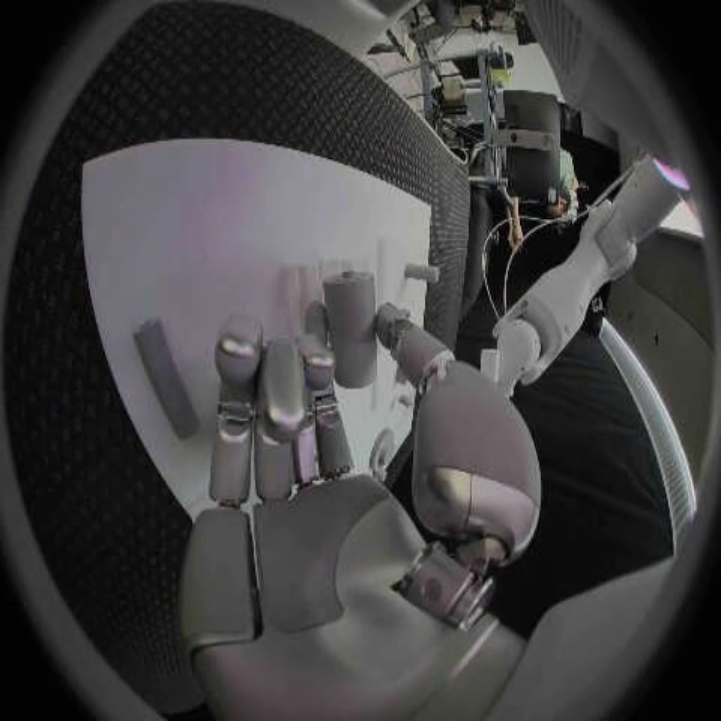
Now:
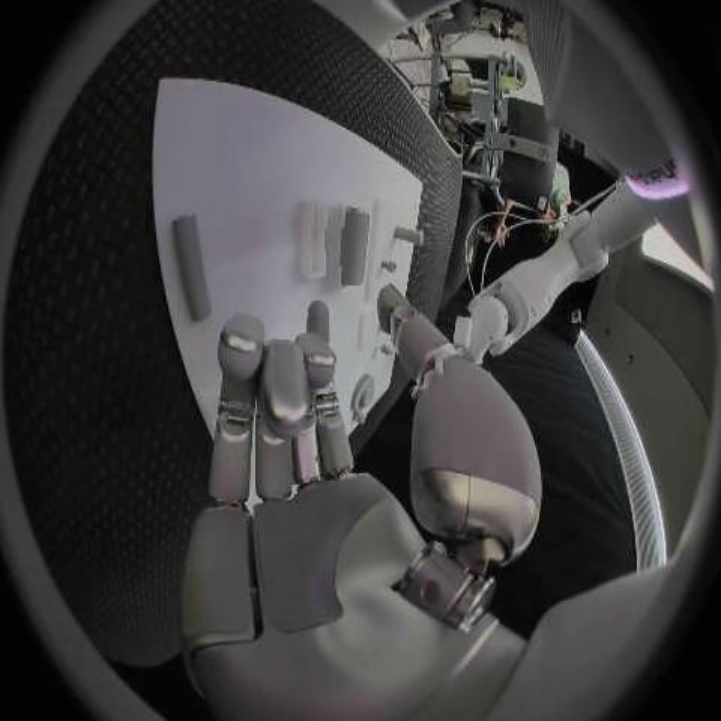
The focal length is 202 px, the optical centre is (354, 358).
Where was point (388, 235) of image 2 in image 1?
[397, 276]
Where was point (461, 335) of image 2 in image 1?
[489, 370]
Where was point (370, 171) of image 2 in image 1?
[368, 208]
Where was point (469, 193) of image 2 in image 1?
[476, 198]
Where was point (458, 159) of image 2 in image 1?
[464, 167]
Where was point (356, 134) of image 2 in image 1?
[347, 165]
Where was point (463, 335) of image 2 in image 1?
[490, 370]
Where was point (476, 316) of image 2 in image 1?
[503, 344]
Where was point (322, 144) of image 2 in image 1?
[301, 189]
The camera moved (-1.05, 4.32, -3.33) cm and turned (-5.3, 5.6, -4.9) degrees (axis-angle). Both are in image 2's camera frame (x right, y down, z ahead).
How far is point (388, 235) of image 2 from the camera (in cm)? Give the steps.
Match in image 1: (397, 276)
Lens distortion: too large to triangulate
Depth ≈ 27.4 cm
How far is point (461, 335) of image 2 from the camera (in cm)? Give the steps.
Match in image 1: (489, 370)
Lens distortion: too large to triangulate
Depth ≈ 35.0 cm
